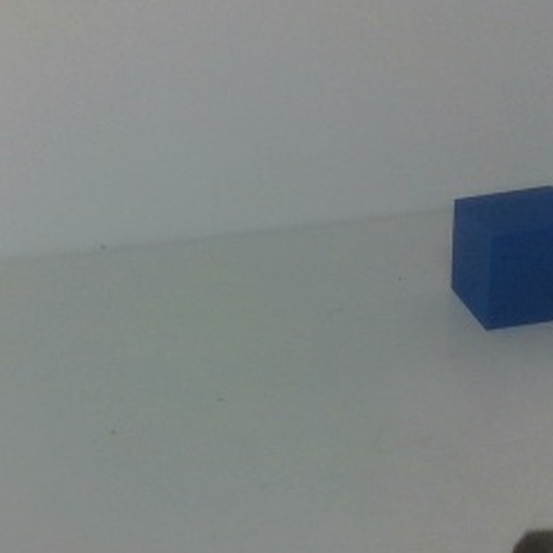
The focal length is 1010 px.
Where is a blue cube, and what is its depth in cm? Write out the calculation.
Pixel: (525, 233)
Opposite edges: (523, 191), (523, 323)
Size in pixels = 323 - 191 = 132 px
Physical size ≈ 6.9 cm
Distance = focal length · physical size / size in pixels = 1010 · 6.9 / 132 = 52.8 cm
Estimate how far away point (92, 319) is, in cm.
57.6
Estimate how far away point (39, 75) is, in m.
0.59
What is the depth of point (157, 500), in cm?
42.1
